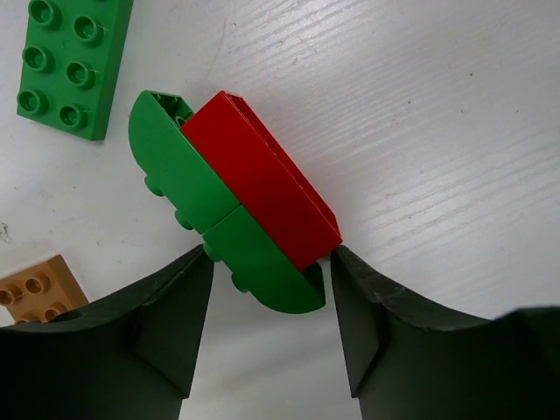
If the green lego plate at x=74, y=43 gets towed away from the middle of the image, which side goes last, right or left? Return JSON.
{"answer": "right"}
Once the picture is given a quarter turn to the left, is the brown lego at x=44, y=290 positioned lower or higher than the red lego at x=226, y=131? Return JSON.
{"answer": "lower"}
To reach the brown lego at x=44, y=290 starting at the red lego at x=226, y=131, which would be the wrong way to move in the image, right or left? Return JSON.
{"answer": "right"}
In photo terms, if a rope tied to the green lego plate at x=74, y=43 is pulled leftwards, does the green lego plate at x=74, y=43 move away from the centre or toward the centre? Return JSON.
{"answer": "away from the centre"}
